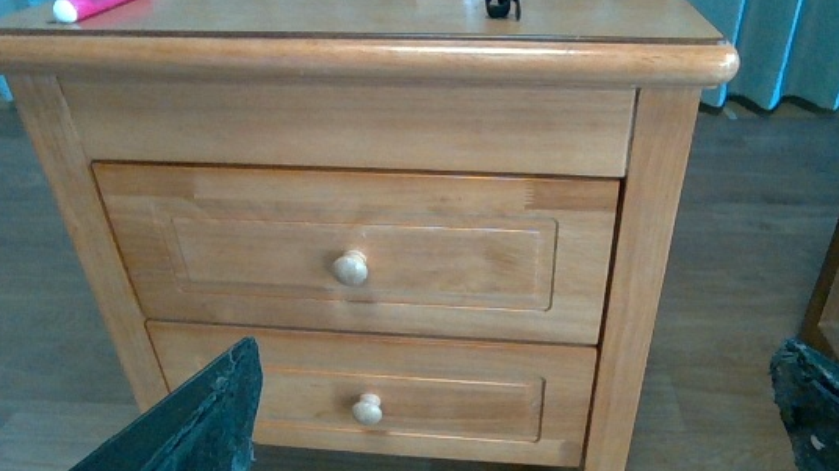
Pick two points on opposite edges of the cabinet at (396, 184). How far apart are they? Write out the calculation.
Real size ≈ 45.7 cm
Endpoints: (9, 85), (667, 254)
Apparent size = √((667 - 9)² + (254 - 85)²) = 679 px
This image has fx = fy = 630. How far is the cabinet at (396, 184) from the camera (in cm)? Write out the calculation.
Distance = focal length × real size / apparent size = 630 × 45.7 / 679 = 42.4 cm
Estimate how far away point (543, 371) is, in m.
0.502
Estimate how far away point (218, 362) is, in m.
0.089
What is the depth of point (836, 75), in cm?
152.7
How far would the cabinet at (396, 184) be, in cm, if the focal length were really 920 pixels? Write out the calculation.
Distance = focal length × real size / apparent size = 920 × 45.7 / 679 = 61.9 cm
